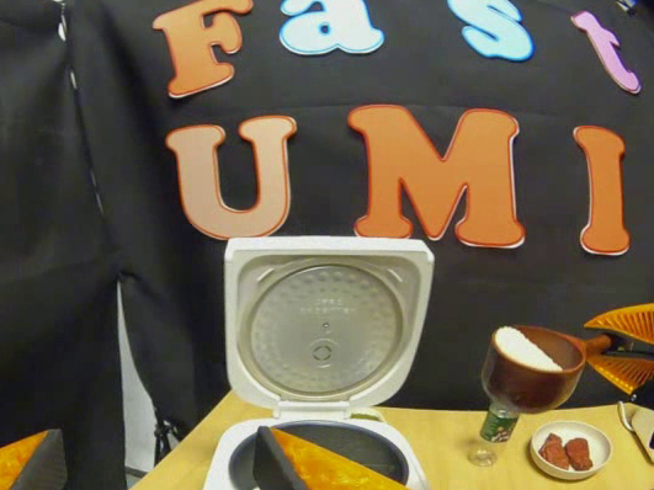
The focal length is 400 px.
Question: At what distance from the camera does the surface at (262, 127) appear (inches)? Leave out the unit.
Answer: 34.3

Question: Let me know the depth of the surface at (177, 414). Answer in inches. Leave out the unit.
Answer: 43.2

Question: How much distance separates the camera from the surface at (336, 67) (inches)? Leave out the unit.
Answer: 32.2

